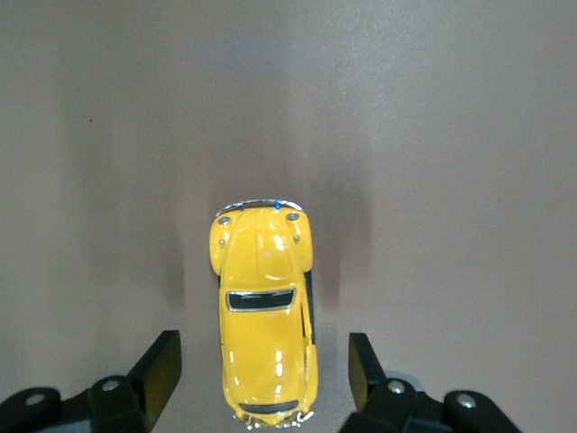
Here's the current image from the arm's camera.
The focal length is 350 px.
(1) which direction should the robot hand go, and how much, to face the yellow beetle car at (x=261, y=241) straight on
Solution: Shift 0.002 m left and 0.050 m up.
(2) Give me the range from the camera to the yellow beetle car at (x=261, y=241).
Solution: Depth: 0.155 m.
